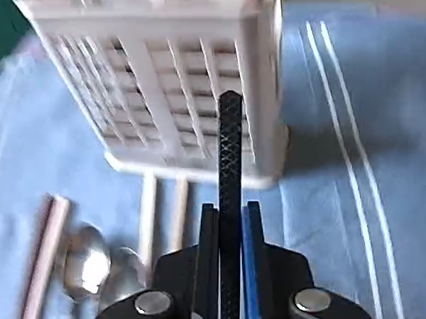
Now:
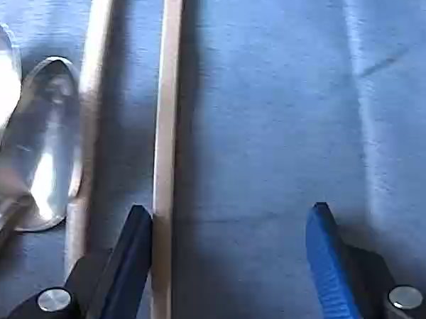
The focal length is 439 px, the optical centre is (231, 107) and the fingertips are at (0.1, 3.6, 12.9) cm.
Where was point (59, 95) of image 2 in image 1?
[131, 268]
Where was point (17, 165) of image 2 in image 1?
[108, 299]
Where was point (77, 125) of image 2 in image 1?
[141, 282]
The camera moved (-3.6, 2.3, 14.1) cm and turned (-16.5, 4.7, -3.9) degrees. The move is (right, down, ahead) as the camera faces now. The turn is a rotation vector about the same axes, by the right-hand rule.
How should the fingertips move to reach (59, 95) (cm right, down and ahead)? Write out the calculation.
Same point in image 1: (131, 268)
Lens distortion: too large to triangulate
Estimated depth ≈ 12.9 cm
Right of the camera ≈ -5.3 cm
Down from the camera ≈ -0.4 cm
Offset = (right, down, depth) - fingertips = (-5.3, -0.4, 12.9) - (0.1, 3.6, 12.9) = (-5.4, -4.0, 0.0) cm
Between the fingers? no
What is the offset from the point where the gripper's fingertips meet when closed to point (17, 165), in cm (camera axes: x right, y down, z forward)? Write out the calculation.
Same point in image 1: (108, 299)
Lens distortion: large, but it has little effect on this depth
With the camera's turn undone = (108, 299) rotated by (16.5, -4.7, 3.9) degrees = (71, 156)
Shift in x = 71 - 17 = 54 px
Pixels from centre = 71 - 231 = -160 px
Depth = (focal length · move right - pixels from centre · move ahead) / shift = (439 · (-3.6) - (-160) · 14.1) / 54 = (-1580.4 - (-2256)) / 54 = 675.6 / 54 = 12.5 cm
Right of the camera ≈ -6.7 cm
Down from the camera ≈ 1.8 cm
Offset = (right, down, depth) - fingertips = (-6.7, 1.8, 12.5) - (0.1, 3.6, 12.9) = (-6.8, -1.8, -0.4) cm
Between the fingers? no
